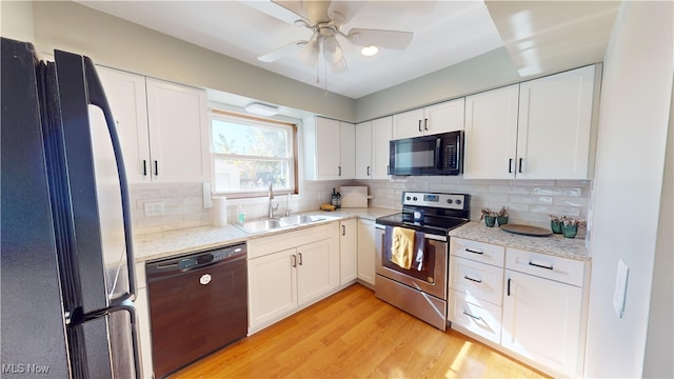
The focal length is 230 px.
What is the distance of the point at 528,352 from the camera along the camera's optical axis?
158 centimetres

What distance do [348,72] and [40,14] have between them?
6.57 ft

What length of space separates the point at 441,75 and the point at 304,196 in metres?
2.00

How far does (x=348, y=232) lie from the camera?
2.60 m

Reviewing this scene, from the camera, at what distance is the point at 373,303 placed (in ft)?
7.75

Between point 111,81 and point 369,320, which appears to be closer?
point 111,81

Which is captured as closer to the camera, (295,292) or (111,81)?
(111,81)

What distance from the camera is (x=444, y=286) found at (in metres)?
1.92

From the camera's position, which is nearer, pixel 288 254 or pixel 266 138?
pixel 288 254

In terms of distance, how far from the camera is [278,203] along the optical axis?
8.74 ft

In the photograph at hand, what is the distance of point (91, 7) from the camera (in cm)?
136

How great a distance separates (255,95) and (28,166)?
1.87 m

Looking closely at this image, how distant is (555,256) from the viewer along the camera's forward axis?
1.44m

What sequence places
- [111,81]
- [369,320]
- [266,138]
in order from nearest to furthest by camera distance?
[111,81] < [369,320] < [266,138]

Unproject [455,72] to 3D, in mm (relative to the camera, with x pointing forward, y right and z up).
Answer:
(2082, 1080, 1071)

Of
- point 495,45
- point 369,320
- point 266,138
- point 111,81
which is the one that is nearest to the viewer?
point 111,81

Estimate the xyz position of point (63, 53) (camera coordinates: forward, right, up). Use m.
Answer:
(0.45, -0.54, 0.27)

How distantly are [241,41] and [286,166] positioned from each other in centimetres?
142

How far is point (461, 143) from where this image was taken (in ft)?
6.88

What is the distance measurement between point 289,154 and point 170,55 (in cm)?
146

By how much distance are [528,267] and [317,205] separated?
7.30 feet

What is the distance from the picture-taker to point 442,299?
76.0 inches

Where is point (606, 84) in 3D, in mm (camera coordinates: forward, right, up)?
(1304, 1536, 598)
